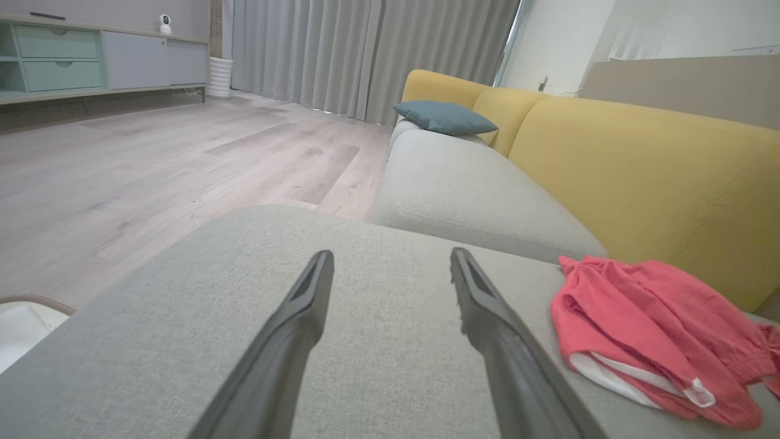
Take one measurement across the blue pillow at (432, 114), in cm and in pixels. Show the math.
True size ≈ 63.8 cm
Edge pixels: (394, 106), (497, 129)
Size in the image = √((497 - 394)² + (129 - 106)²) = 106 px
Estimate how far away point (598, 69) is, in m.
1.50
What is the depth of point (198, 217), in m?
1.02
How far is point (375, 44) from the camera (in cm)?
324.8
